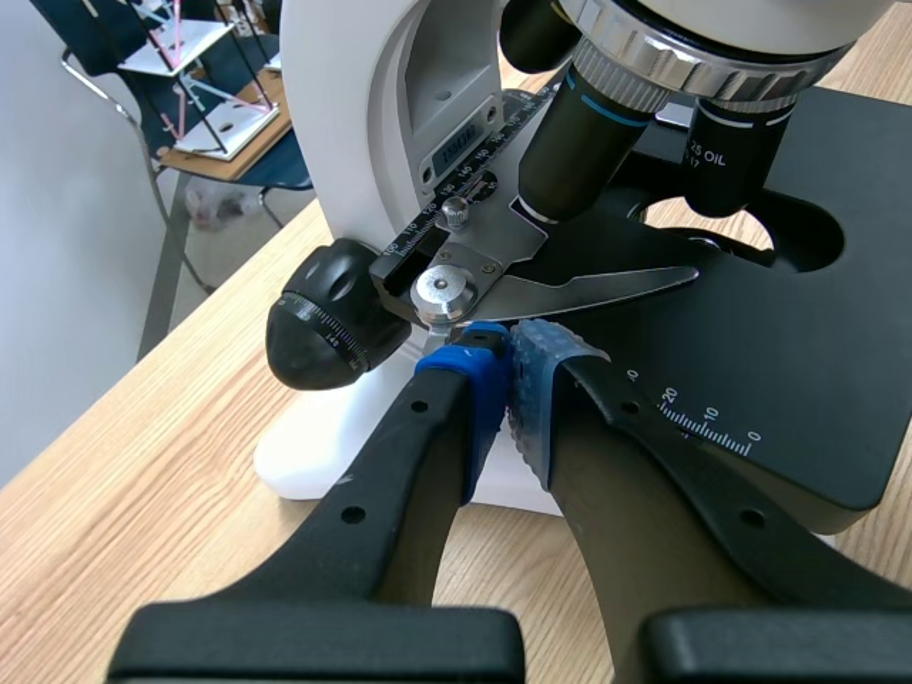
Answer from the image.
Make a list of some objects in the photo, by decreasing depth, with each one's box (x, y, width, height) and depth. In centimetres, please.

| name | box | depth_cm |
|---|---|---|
| wooden board | [160, 68, 131, 113] | 115.0 |
| dark blue chair | [31, 0, 281, 229] | 97.3 |
| white microscope | [256, 0, 656, 533] | 17.5 |

